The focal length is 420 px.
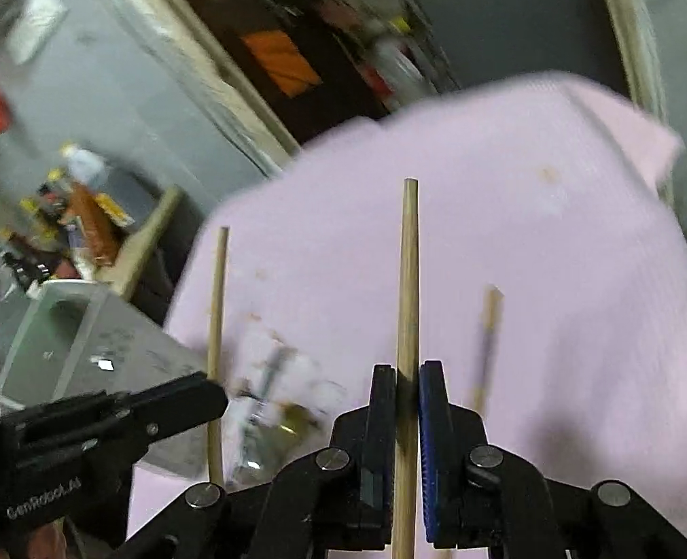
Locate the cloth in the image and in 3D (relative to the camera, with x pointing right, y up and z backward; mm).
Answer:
(587, 302), at (129, -13, -195)

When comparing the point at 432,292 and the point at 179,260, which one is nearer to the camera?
the point at 432,292

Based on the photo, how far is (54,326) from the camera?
29.5 cm

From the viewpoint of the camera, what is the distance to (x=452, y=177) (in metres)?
0.323

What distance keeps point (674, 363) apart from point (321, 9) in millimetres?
1601

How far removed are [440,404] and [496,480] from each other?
30 millimetres

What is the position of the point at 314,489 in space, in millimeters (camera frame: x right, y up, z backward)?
(-6, -37, -68)

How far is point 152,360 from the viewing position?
0.302 meters

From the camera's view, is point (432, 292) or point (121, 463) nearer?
point (121, 463)

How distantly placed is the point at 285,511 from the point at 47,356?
0.327 m

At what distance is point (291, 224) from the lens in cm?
41.2

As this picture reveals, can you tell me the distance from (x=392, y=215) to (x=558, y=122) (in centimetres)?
16.0

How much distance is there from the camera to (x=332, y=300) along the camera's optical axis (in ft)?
1.048

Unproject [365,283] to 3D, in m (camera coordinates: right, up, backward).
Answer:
(0.017, -0.003, -0.309)

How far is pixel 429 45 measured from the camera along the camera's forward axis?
142.9 cm

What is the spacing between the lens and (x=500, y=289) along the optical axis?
0.778 ft

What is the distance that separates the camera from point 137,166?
0.814 m

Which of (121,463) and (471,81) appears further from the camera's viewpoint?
(471,81)
